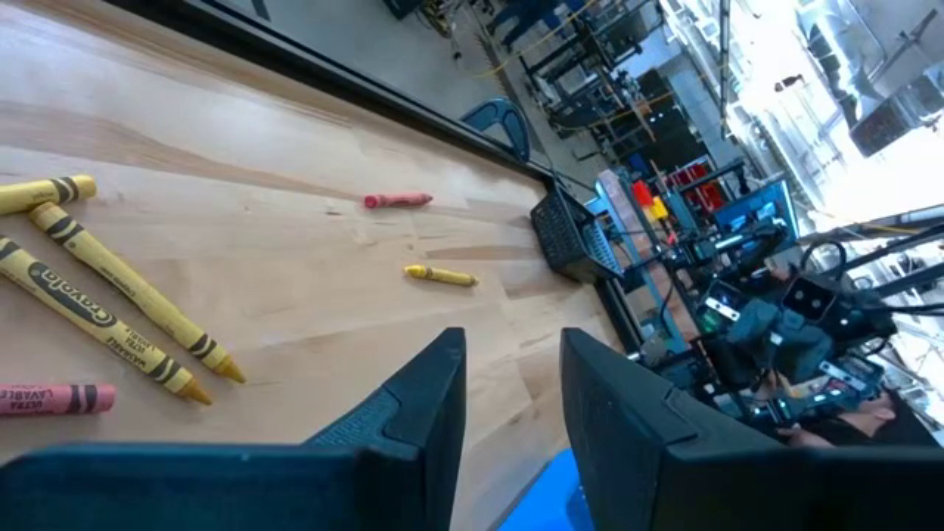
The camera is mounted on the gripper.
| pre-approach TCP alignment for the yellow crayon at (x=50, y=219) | left 15.8 cm, up 1.6 cm |
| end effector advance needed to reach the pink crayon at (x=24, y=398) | 1.8 cm |
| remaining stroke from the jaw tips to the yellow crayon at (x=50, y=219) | 6.3 cm |
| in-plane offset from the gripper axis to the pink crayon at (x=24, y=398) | left 14.0 cm, down 2.6 cm |
